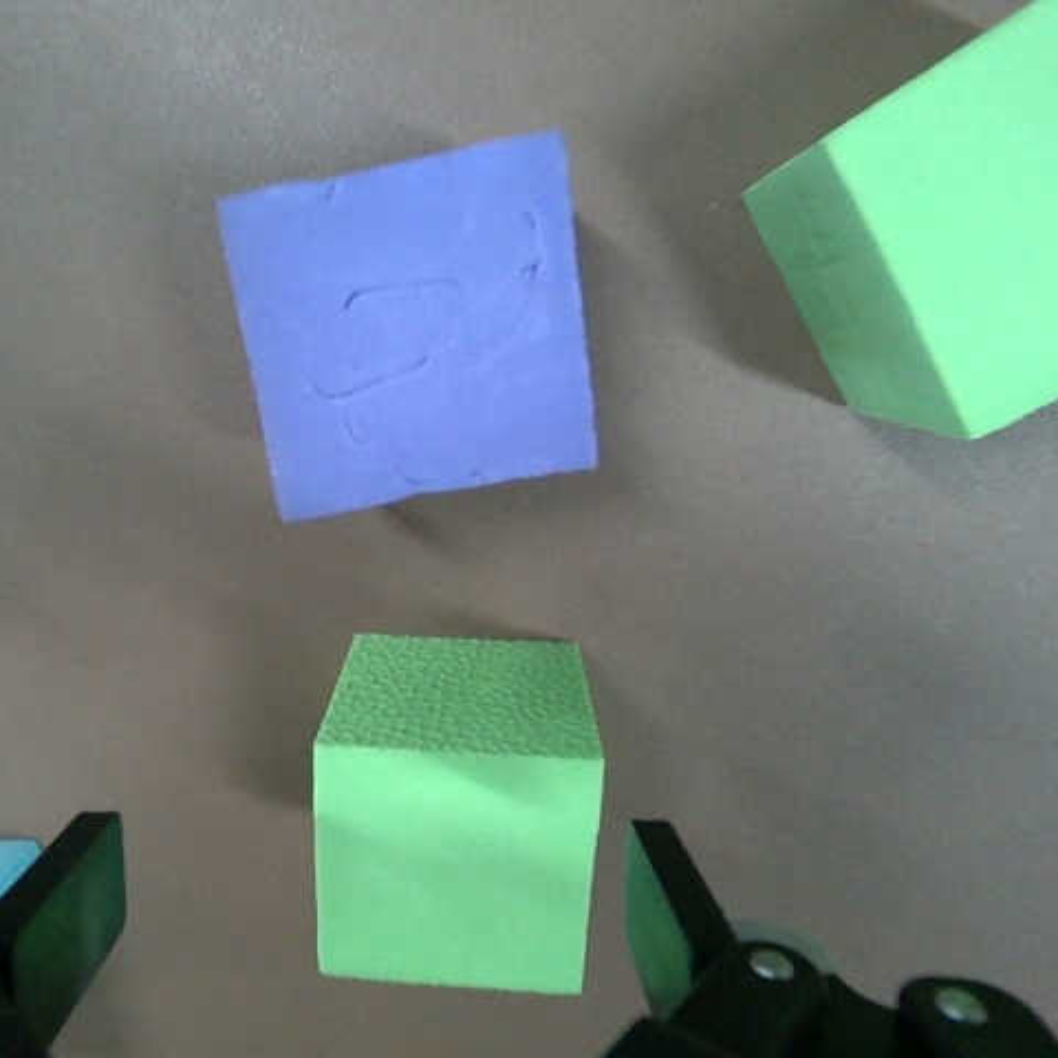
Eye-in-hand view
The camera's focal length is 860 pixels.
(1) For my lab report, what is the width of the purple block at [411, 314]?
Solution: ~2.4 inches
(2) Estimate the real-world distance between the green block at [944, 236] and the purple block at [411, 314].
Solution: ~3.6 inches
